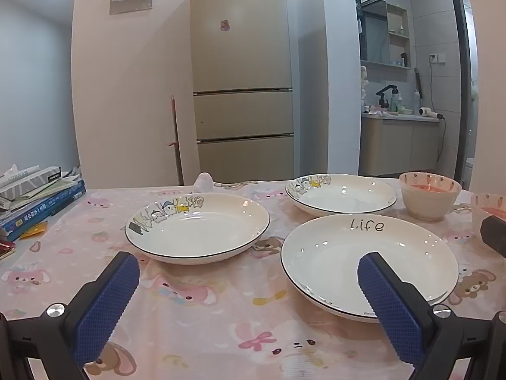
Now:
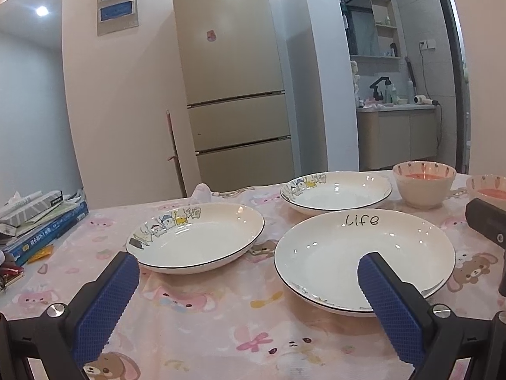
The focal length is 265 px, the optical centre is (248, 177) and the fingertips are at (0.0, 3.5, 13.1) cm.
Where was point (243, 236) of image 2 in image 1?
[247, 231]
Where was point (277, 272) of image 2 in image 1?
[284, 270]
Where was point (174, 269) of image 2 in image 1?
[174, 259]
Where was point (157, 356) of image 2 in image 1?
[155, 350]
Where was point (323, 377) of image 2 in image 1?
out of view
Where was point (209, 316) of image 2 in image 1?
[209, 311]
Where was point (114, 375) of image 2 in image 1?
[108, 366]
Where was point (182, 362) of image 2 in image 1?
[180, 357]
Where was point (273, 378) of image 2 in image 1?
[275, 379]
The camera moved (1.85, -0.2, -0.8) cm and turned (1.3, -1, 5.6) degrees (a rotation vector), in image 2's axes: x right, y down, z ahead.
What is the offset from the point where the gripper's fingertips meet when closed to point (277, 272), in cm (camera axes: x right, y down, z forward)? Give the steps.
In image 1: (284, 270)
Lens distortion: small
Without the rotation = (284, 270) rotated by (-1.3, 1, -5.6) degrees = (298, 273)
Parallax in x = 298 - 277 = 21 px
Pixels from centre = 298 - 248 = 50 px
Depth = (focal length * move right - pixels from centre * move ahead) / parallax = (265 * 1.85 - 50 * (-0.8)) / 21 = (490.25 - (-40)) / 21 = 530.25 / 21 = 25.2 cm
Right of the camera: about 2.9 cm
Down from the camera: about 9.5 cm
Offset = (right, down, depth) - fingertips = (2.9, 9.5, 25.2) - (0.0, 3.5, 13.1) = (2.9, 6.0, 12.1) cm
Between the fingers? no
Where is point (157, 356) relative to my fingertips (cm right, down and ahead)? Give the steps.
In image 1: (155, 350)
Lens distortion: too large to triangulate
Depth: about 17.7 cm
Right of the camera: about -7.7 cm
Down from the camera: about 15.2 cm
Offset = (right, down, depth) - fingertips = (-7.7, 15.2, 17.7) - (0.0, 3.5, 13.1) = (-7.7, 11.7, 4.6) cm
Between the fingers? no
